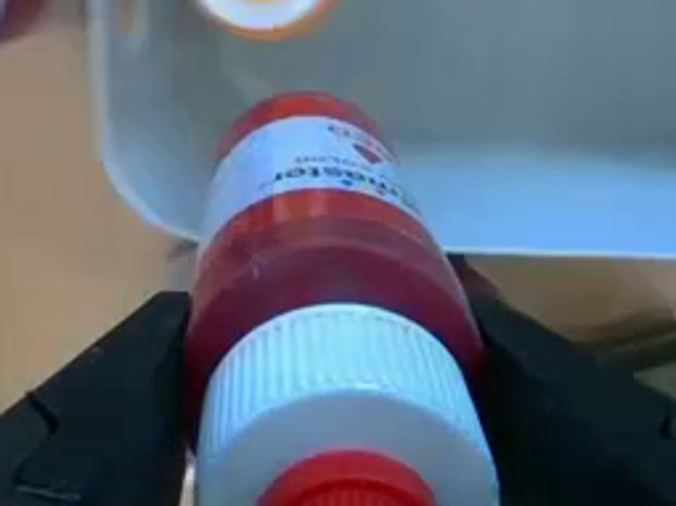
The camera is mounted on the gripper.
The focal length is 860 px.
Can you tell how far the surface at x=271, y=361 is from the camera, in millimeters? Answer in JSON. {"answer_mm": 79}
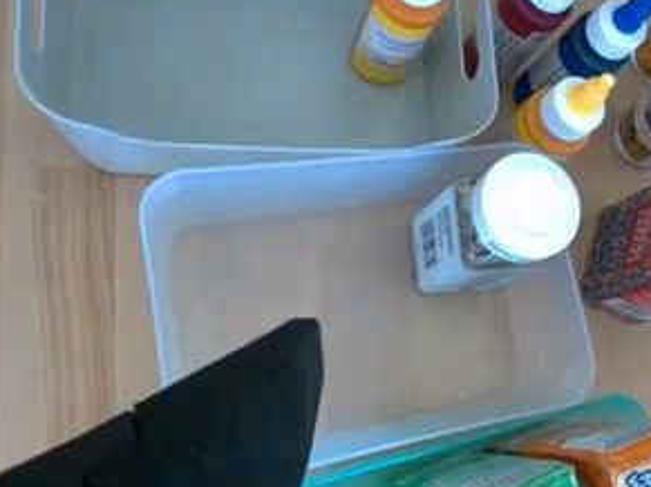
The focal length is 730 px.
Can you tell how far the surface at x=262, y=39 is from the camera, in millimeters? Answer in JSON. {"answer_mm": 397}
